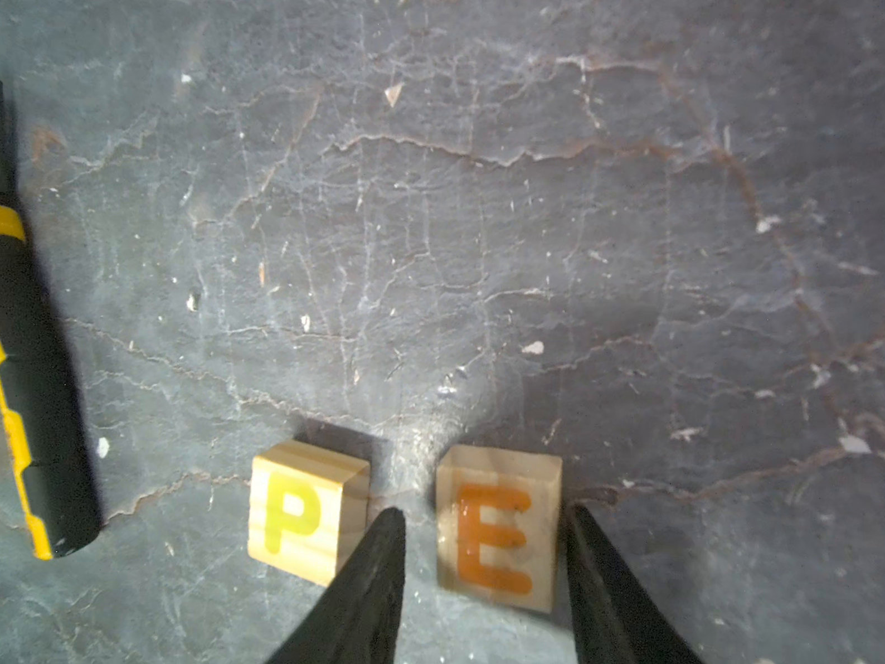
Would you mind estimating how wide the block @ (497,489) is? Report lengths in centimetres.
Approximately 2.9 cm.
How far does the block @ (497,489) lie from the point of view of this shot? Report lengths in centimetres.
Approximately 8.9 cm.
